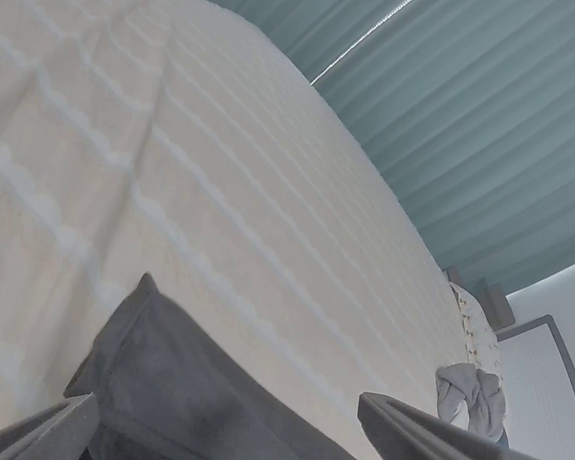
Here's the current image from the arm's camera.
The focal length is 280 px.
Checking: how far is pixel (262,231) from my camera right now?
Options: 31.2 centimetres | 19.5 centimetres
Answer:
31.2 centimetres
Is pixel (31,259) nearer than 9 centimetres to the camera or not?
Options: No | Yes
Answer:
No
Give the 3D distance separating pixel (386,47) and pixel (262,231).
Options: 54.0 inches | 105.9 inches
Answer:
54.0 inches
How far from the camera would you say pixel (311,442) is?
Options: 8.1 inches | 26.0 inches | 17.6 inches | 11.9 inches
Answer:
8.1 inches
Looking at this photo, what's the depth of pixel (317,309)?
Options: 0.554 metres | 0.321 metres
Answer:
0.321 metres
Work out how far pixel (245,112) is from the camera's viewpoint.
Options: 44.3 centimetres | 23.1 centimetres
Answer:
44.3 centimetres
